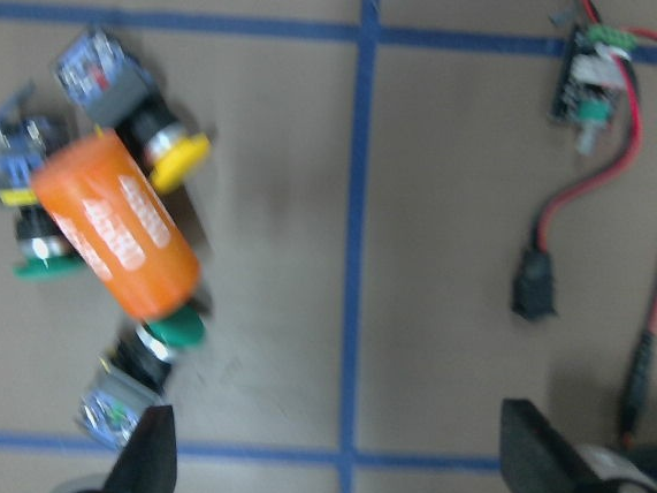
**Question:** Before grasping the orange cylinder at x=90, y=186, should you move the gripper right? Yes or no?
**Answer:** No

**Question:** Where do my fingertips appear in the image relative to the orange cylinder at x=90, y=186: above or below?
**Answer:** Below

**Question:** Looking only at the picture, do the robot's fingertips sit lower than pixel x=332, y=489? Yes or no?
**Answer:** No

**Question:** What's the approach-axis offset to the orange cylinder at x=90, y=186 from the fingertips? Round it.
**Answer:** 3 inches

